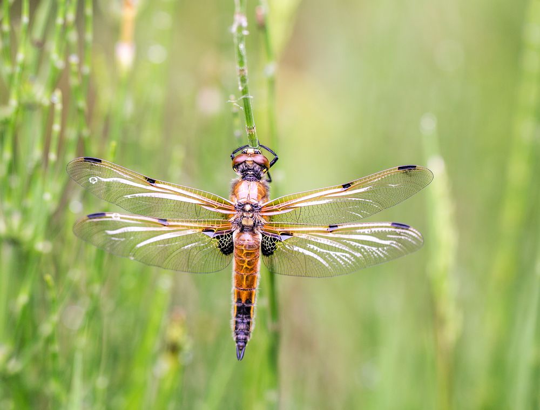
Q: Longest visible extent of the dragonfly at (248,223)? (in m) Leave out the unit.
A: 0.069
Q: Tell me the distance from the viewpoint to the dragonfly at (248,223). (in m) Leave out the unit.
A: 0.154
